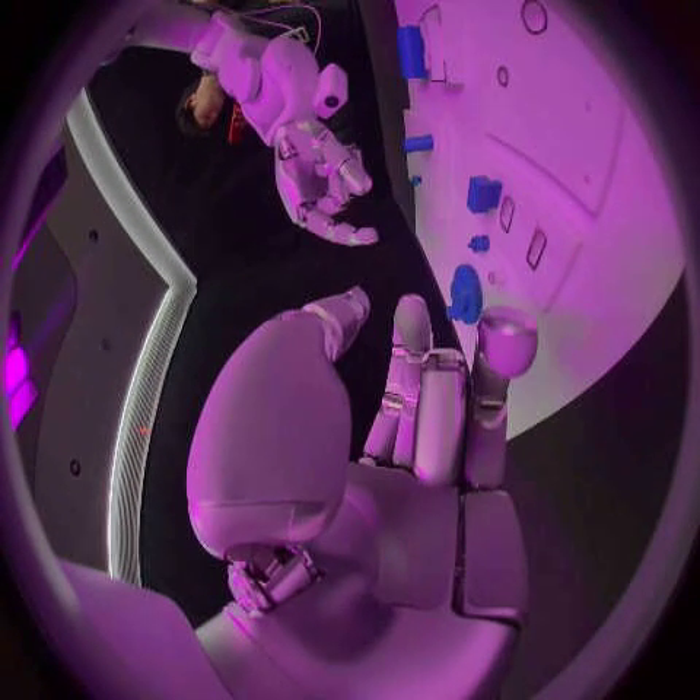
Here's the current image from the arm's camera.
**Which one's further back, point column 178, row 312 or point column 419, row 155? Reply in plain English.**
Point column 178, row 312.

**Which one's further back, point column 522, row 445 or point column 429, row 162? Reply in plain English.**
Point column 429, row 162.

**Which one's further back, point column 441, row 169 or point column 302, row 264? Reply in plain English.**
Point column 302, row 264.

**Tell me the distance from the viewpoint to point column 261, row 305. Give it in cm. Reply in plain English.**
Approximately 100.1 cm.

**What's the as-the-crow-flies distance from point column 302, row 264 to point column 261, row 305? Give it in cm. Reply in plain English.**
Roughly 28.4 cm in a straight line.

